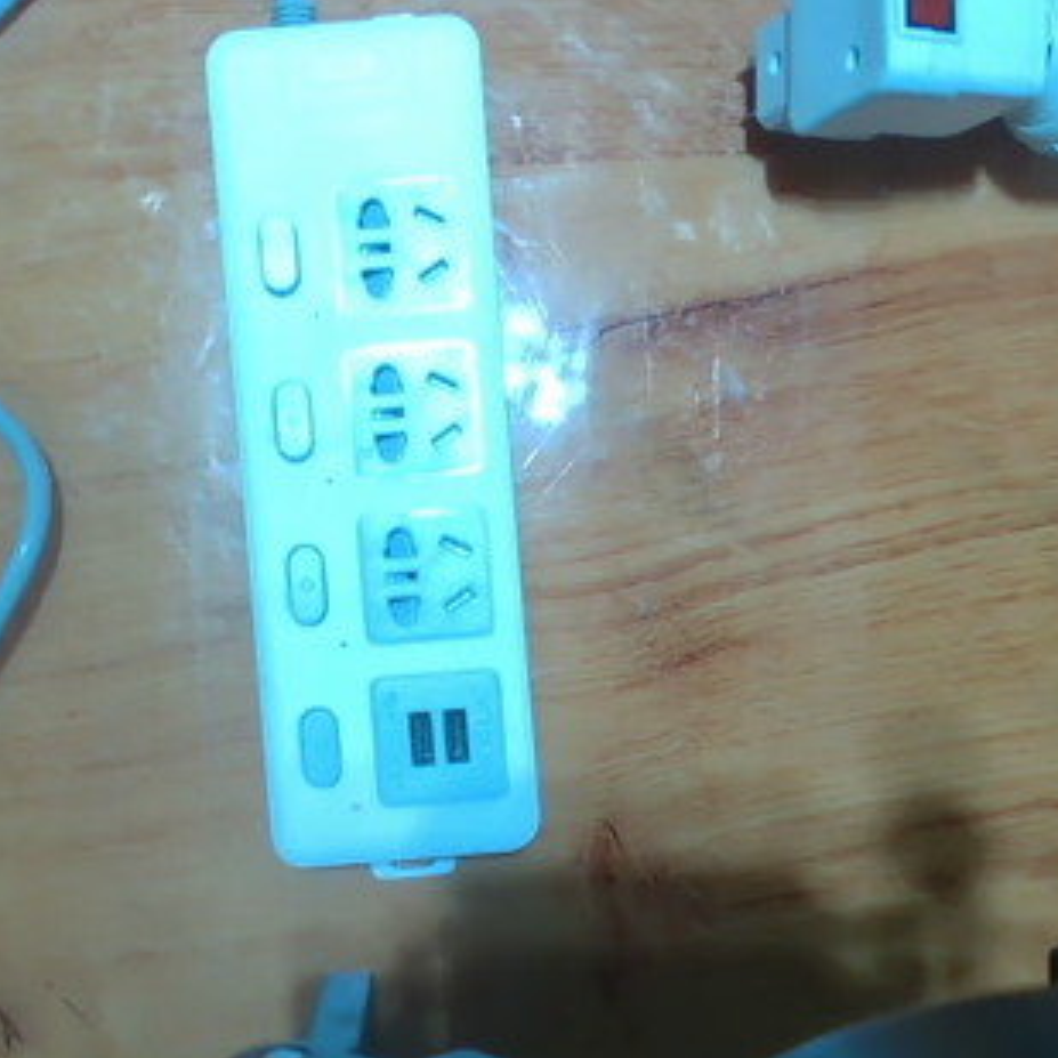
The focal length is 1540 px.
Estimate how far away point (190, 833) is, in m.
0.428
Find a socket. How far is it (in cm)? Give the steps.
Location: (422, 552)
Edge pixels: (361, 581), (490, 570)
Apparent span = sqrt((490 - 361)^2 + (581 - 570)^2) = 129 px
True span: about 3.3 cm
Distance = focal length * true span / apparent span = 1540 * 3.3 / 129 = 39.4 cm
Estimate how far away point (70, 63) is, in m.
0.424
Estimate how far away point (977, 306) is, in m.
0.423
